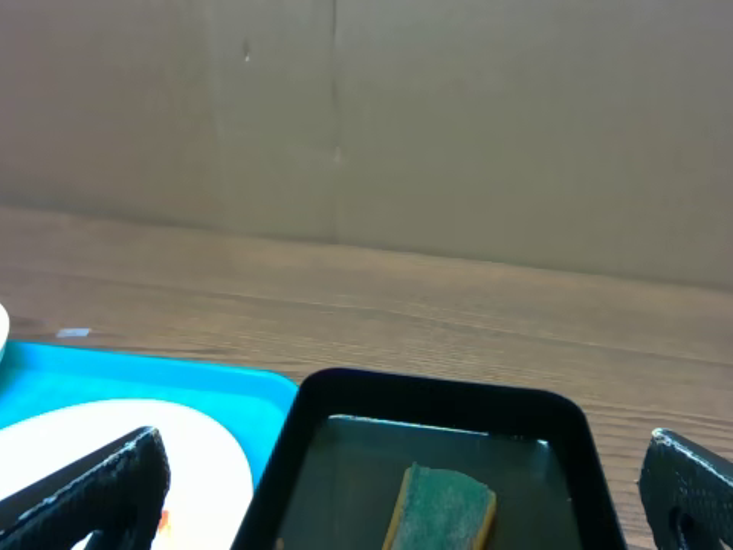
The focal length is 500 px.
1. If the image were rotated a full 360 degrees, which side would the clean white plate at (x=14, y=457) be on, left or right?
left
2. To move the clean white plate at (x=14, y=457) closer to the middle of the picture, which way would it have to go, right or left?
right
